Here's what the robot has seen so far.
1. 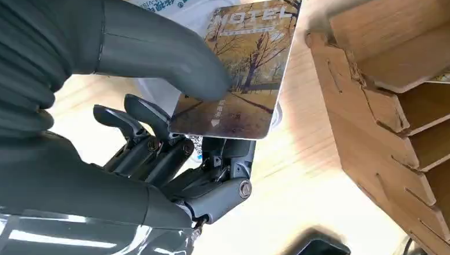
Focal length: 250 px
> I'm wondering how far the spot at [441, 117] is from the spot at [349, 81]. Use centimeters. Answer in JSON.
{"value_cm": 5.9}
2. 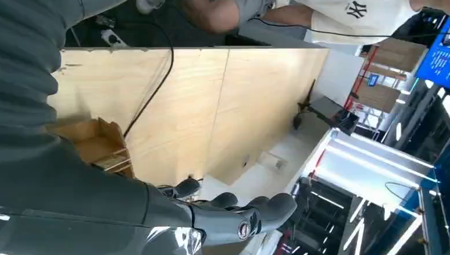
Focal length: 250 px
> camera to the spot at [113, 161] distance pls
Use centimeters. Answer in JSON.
{"value_cm": 33.0}
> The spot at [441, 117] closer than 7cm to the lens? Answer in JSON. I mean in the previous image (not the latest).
{"value": false}
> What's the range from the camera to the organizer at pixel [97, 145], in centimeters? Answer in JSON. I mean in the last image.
{"value_cm": 36.2}
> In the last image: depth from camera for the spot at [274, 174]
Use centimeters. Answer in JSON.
{"value_cm": 122.7}
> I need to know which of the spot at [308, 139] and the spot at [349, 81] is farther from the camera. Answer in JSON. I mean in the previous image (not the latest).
{"value": "spot at [308, 139]"}
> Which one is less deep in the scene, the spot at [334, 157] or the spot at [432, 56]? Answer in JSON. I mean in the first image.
{"value": "spot at [432, 56]"}
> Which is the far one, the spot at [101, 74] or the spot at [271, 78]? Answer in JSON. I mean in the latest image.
{"value": "spot at [271, 78]"}
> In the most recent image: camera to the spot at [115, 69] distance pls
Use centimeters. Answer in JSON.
{"value_cm": 39.8}
